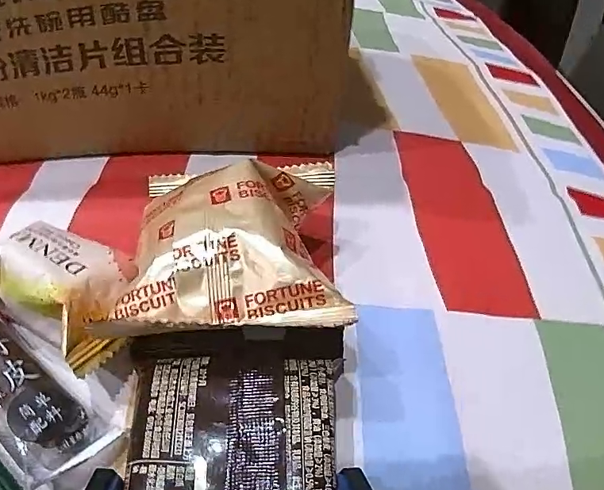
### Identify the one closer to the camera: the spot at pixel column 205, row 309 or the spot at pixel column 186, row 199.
The spot at pixel column 205, row 309

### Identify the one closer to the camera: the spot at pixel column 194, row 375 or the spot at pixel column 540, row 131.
The spot at pixel column 194, row 375

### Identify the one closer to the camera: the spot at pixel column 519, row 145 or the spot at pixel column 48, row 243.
The spot at pixel column 48, row 243

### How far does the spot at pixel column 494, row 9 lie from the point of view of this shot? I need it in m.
3.034 metres

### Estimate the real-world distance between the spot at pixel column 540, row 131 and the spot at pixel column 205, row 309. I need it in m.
0.253 metres

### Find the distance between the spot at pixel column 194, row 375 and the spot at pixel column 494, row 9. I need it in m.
3.698 metres

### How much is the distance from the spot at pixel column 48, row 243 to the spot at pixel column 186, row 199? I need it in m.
0.044 metres

